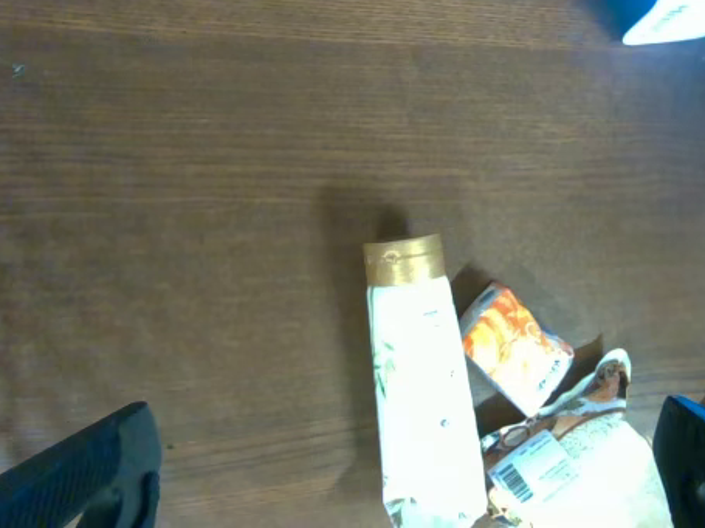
(1) If the photo is rotated 90 degrees clockwise, which ends up farther right: the gold cap seen at x=403, y=262 or the barcode?
Solution: The gold cap
(2) Scanning the photo from top to bottom, which of the barcode or the gold cap seen at x=403, y=262 would you reach first?
Solution: The gold cap
(3) To increase the gap between the gold cap seen at x=403, y=262 and the barcode by moving only the gold cap seen at x=403, y=262, do I sweep it right or left in the image?
Solution: Left
(4) If image x increased to the left instead, would the x of the gold cap seen at x=403, y=262 minus the x of the barcode be negative or positive?
Solution: Positive
